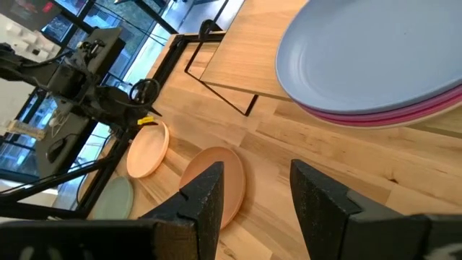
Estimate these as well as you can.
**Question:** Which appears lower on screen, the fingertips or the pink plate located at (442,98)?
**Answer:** the fingertips

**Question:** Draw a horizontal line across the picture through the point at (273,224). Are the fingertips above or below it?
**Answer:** above

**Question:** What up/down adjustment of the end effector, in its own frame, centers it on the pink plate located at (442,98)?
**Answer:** up: 23mm

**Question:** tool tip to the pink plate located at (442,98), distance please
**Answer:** 132mm

